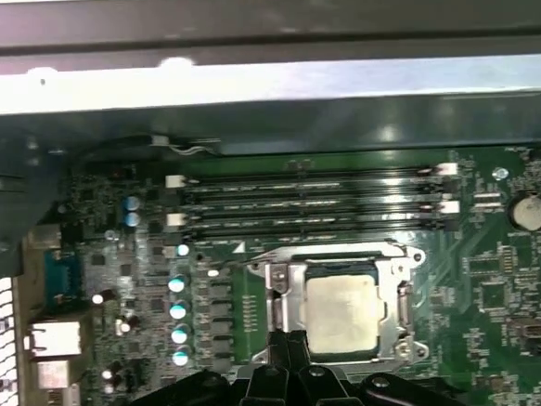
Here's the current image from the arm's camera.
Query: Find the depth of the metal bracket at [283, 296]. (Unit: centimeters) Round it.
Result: 21 cm.
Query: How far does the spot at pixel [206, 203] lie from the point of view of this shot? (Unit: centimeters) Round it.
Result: 21 cm or so.
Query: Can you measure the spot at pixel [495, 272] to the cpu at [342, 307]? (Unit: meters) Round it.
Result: Straight line: 0.10 m.
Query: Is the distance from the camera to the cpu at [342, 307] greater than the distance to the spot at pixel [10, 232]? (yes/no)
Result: yes
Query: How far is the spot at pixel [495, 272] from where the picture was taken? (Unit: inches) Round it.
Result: I'd say 9 in.
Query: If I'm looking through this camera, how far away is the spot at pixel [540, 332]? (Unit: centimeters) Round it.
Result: Approximately 21 cm.
